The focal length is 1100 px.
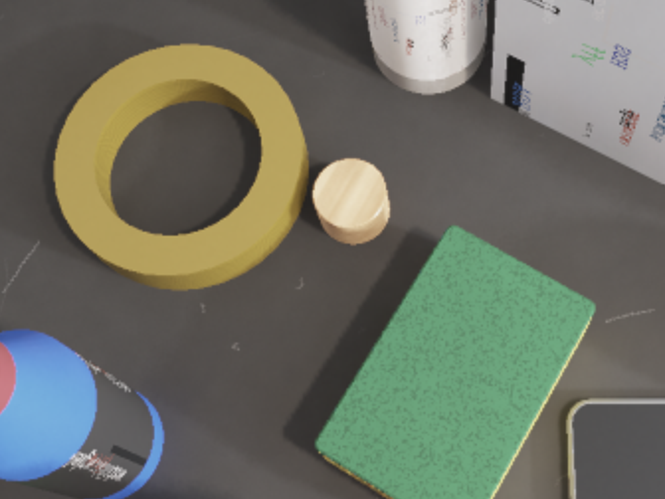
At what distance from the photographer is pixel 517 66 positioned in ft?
1.54

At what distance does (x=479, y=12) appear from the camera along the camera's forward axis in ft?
1.54

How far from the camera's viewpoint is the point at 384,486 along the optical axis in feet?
1.42

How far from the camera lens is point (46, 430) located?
37.1cm

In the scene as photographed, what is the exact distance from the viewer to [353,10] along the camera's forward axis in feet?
1.76

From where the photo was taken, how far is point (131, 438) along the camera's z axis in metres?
0.44

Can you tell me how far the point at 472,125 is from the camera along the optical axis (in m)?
0.51

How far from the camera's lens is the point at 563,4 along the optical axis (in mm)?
402
